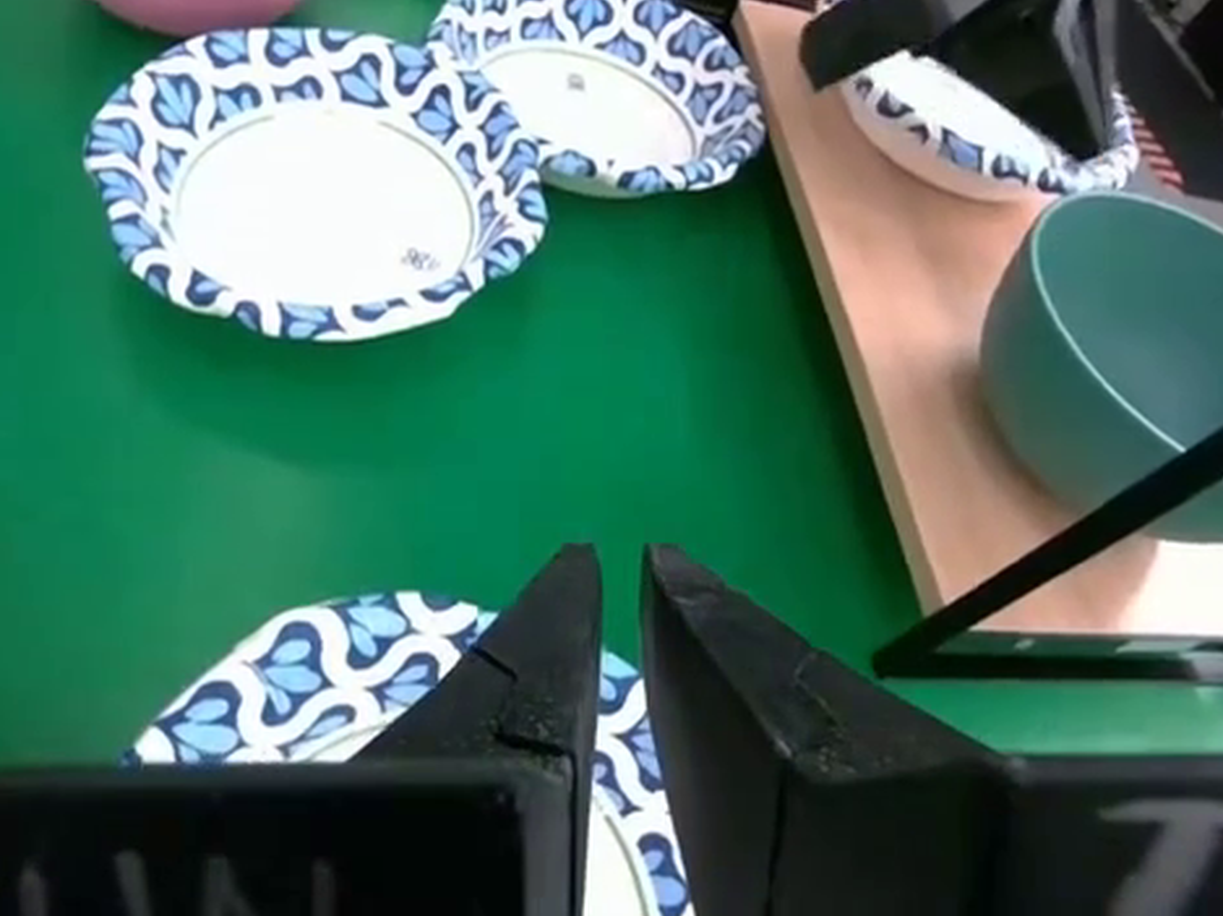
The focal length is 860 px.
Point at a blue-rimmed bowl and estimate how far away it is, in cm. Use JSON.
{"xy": [929, 118], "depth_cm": 39.4}
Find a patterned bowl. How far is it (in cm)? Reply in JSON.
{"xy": [314, 163], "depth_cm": 39.3}
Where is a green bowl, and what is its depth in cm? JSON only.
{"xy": [1153, 327], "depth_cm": 37.1}
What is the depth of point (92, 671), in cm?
26.2
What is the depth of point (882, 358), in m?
0.362
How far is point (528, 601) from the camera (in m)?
0.088
